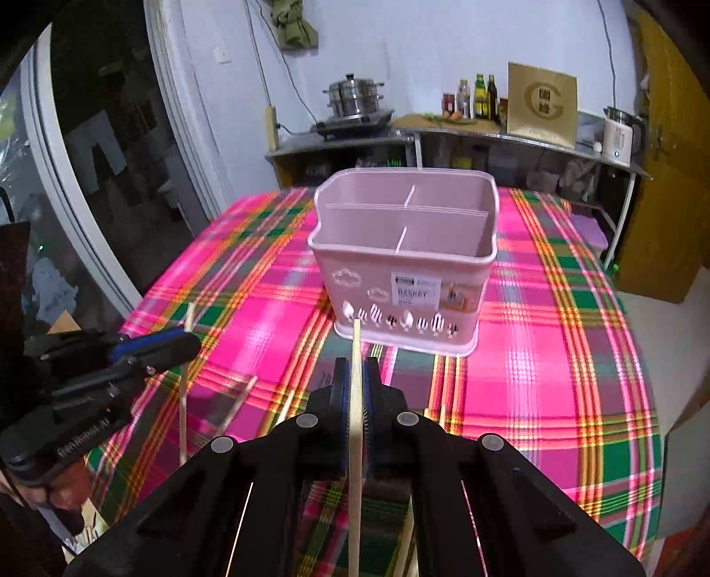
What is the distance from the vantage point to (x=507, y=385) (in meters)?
0.206

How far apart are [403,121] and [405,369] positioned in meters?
1.151

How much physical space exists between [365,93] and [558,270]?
1.177 meters

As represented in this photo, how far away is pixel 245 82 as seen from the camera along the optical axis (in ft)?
2.978

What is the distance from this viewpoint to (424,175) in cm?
22.8

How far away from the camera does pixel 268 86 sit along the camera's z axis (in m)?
1.031

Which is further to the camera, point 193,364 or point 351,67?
point 351,67

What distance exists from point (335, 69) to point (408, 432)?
1.742m

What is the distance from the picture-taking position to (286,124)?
4.095 feet

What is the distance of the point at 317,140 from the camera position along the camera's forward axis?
45.54 inches

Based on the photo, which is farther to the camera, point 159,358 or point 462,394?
point 462,394

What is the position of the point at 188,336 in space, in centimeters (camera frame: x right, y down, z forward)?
(-9.9, 2.3, 14.1)

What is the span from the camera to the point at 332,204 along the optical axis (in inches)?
9.32

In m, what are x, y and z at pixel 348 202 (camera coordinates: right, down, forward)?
(-0.005, -0.096, 0.263)

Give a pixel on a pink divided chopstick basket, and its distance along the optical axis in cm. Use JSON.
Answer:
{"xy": [403, 263], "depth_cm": 19.2}

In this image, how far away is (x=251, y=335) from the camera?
304 mm

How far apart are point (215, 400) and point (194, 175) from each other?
124.5cm

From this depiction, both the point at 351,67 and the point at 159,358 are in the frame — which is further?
the point at 351,67
